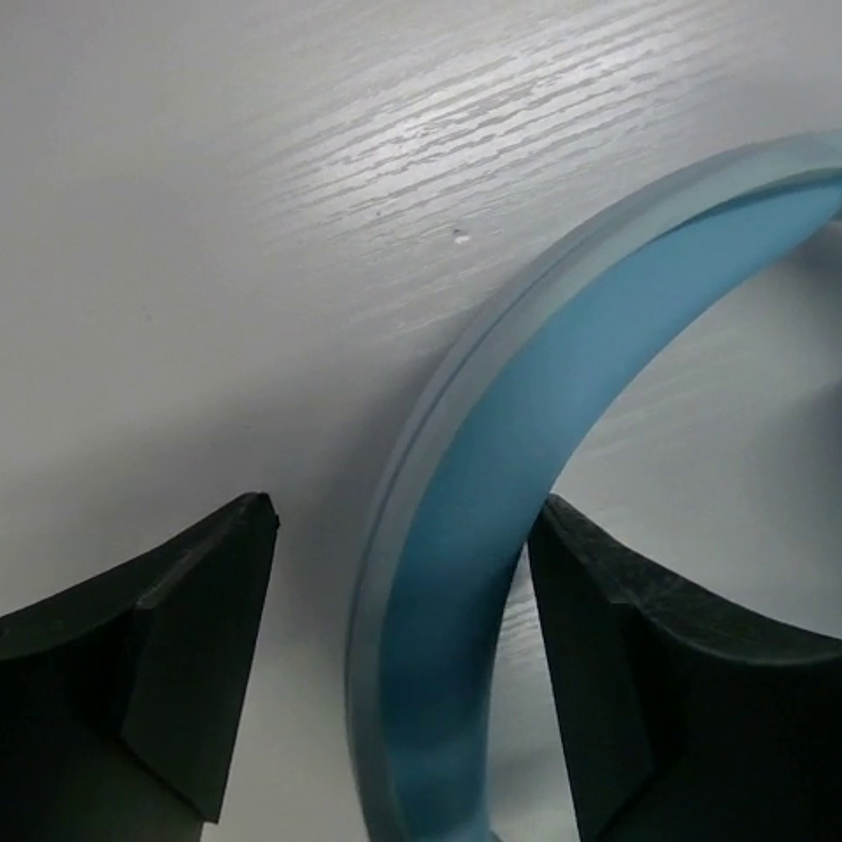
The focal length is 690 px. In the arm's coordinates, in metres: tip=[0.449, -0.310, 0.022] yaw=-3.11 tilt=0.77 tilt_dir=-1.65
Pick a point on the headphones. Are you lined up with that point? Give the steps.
Headphones: pixel (556, 346)
Spot straight below the gripper: (397, 505)
Offset right in the image ≈ 0.025 m
Offset up in the image ≈ 0.034 m
Image right, in the arm's axes = (cos(yaw), sin(yaw)) = (cos(-3.11), sin(-3.11)) = (-1.000, -0.032)
Image up, in the arm's axes = (-sin(yaw), cos(yaw)) = (0.032, -1.000)
Move = offset right * image right + offset up * image up = 0.025 * (-1.000, -0.032) + 0.034 * (0.032, -1.000) = (-0.024, -0.035) m
Goal = tip + move = (0.449, -0.310) + (-0.024, -0.035) = (0.425, -0.345) m
Length of the move = sqrt((-0.024)^2 + (-0.035)^2) = 0.042 m
Lined up (within 0.02 m)? 0.042 >= 0.02, so no
